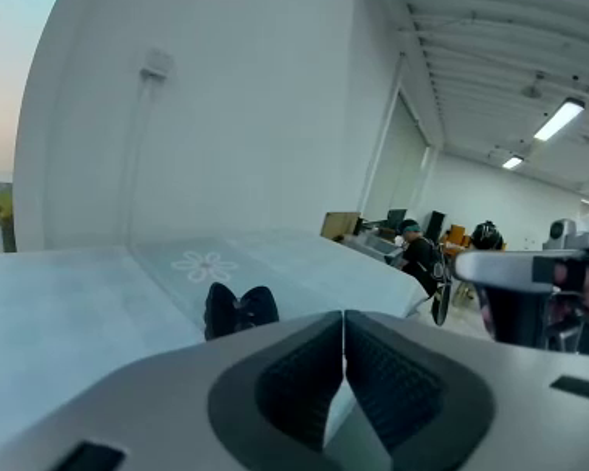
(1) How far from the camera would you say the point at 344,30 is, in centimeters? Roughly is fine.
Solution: 108 cm
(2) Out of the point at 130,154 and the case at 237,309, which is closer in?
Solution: the case at 237,309
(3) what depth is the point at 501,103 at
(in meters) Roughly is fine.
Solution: 1.87 m
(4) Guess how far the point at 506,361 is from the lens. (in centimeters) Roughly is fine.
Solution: 5 cm
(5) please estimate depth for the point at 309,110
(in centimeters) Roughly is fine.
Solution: 118 cm
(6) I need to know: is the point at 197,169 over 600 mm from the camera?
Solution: yes
